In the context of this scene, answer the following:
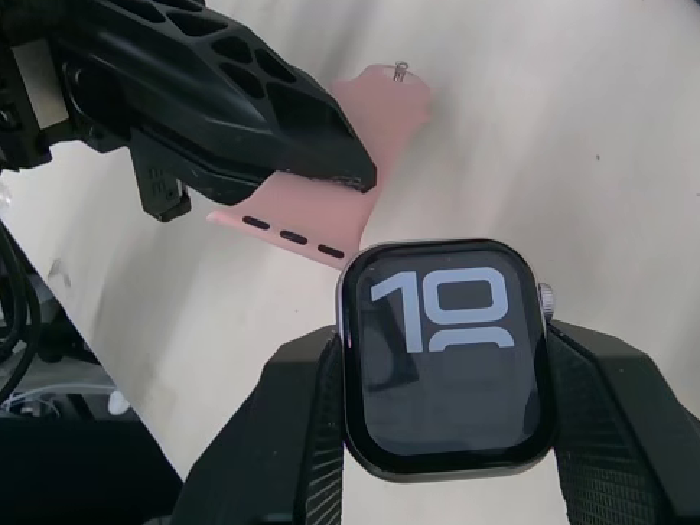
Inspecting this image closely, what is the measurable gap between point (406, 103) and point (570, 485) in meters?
0.11

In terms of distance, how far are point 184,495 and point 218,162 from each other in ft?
0.26

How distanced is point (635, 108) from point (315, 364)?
4.82 inches

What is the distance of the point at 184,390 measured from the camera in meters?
0.28

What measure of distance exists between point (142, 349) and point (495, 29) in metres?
0.24

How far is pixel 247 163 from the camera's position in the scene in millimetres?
120

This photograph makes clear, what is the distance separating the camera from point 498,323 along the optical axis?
0.311 feet

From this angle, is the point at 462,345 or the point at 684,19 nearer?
the point at 462,345

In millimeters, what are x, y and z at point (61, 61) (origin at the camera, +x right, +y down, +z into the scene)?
(-65, -45, 133)

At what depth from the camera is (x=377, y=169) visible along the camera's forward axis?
0.423 ft

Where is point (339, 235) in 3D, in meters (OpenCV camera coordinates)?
(-0.002, -0.005, 0.119)

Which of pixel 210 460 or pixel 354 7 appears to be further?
pixel 354 7

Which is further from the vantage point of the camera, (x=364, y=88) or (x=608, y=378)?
(x=364, y=88)

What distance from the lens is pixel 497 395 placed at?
0.09m

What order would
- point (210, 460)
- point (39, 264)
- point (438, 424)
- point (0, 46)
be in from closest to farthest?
point (210, 460), point (438, 424), point (0, 46), point (39, 264)

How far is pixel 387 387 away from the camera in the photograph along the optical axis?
0.09m

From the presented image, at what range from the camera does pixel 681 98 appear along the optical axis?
143 mm

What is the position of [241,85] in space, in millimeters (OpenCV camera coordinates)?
(-22, -35, 117)

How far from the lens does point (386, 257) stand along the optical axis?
0.10 meters

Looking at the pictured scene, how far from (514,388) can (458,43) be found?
0.471 ft

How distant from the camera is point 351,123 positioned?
13.7cm

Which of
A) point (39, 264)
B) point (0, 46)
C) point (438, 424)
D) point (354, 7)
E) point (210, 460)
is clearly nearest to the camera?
point (210, 460)

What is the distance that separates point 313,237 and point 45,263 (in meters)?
0.39
